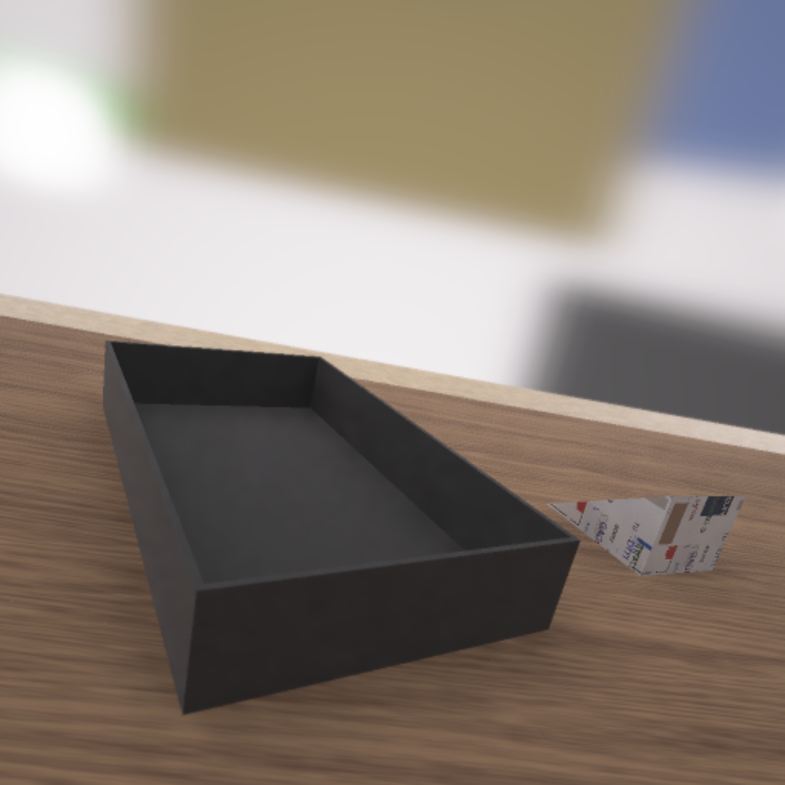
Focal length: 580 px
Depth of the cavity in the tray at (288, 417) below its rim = 37 millimeters
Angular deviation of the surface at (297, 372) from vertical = 0 deg
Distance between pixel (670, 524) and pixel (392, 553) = 130 millimeters
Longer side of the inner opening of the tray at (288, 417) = 231 millimeters
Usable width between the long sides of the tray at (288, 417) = 129 millimeters
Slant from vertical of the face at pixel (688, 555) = 0 deg
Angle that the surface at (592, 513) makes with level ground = 90 deg
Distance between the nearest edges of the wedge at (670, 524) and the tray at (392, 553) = 78 millimeters
